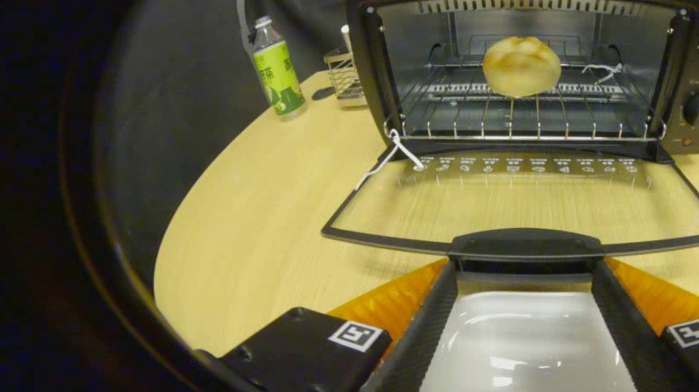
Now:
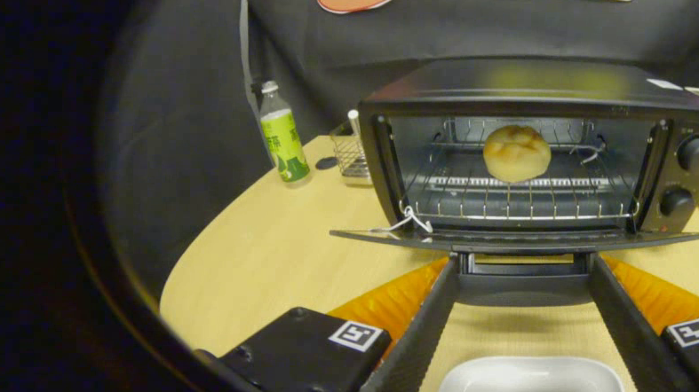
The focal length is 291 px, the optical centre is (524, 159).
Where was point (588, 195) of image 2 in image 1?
[601, 104]
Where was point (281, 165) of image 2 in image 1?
[275, 98]
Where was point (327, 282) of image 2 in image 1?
[311, 208]
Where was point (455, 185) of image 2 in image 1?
[454, 93]
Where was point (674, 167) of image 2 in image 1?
[698, 64]
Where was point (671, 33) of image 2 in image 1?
out of view
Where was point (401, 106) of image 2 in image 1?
out of view
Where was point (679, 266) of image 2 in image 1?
out of view
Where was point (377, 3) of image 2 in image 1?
out of view
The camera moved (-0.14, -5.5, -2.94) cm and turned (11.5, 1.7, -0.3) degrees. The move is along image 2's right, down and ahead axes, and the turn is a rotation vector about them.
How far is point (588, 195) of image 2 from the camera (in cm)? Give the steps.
In image 1: (601, 104)
Lens distortion: too large to triangulate
Estimated depth ~ 35.1 cm
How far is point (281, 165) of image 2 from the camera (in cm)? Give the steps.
In image 1: (275, 98)
Lens distortion: too large to triangulate
Estimated depth ~ 35.5 cm
